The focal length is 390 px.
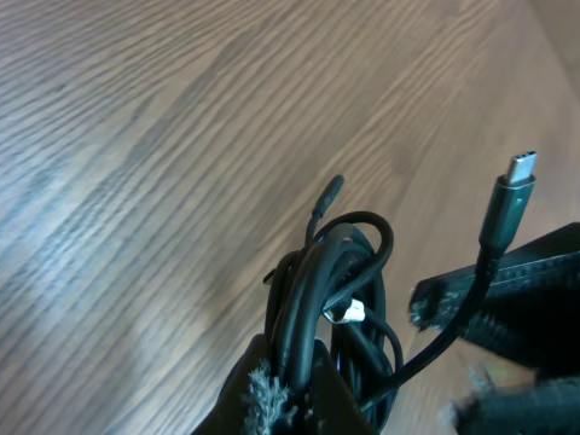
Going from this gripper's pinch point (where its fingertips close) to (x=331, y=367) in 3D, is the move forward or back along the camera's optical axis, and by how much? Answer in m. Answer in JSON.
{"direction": "back", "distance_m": 0.020}

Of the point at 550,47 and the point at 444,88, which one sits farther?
the point at 550,47

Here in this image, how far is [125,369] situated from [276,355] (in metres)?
0.166

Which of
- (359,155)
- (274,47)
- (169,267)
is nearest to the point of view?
(169,267)

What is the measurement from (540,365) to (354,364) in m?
0.086

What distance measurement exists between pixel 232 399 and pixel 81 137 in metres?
0.204

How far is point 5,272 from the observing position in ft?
0.625

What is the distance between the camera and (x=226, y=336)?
248 millimetres

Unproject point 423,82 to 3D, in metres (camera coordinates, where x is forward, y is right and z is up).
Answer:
(0.430, 0.148, 0.149)

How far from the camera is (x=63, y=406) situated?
0.636 feet

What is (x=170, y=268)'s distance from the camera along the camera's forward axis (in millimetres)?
236

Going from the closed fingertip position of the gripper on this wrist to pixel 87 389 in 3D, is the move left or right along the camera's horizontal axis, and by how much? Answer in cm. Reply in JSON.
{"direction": "left", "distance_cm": 10.4}

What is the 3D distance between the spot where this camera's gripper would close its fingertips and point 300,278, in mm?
19

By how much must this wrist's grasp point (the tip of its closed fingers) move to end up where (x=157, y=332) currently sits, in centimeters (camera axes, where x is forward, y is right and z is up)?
(13.0, -7.6, -3.2)

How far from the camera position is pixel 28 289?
0.195 metres

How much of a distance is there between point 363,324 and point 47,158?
0.183 metres

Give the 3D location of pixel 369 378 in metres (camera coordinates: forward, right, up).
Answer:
(0.146, 0.030, -0.061)

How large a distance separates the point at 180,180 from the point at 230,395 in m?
0.201

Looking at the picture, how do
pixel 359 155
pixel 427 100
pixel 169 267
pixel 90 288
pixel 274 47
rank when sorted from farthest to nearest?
pixel 427 100 > pixel 359 155 > pixel 274 47 > pixel 169 267 > pixel 90 288

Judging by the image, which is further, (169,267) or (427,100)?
(427,100)

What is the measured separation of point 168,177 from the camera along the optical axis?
0.246 m

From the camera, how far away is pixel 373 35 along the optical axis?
39.4 centimetres

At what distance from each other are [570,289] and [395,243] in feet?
0.680

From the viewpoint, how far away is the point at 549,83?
0.651 m

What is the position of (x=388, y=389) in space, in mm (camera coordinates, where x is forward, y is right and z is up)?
(146, 37, -65)

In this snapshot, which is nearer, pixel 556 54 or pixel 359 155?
pixel 359 155

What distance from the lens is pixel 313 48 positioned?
0.341 meters
